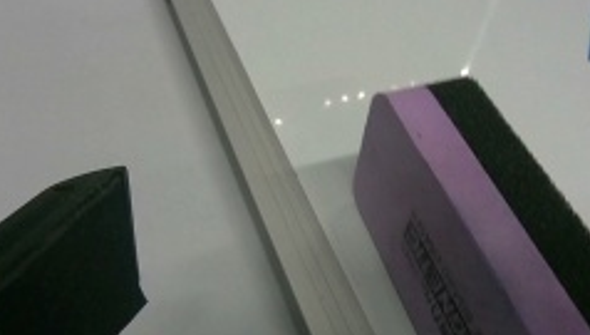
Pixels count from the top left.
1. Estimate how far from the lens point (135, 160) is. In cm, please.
19.9 cm
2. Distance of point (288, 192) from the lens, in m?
0.180 m
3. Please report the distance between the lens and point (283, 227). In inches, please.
6.7 in
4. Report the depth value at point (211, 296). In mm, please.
167 mm
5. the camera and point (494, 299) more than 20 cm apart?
No
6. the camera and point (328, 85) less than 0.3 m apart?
Yes
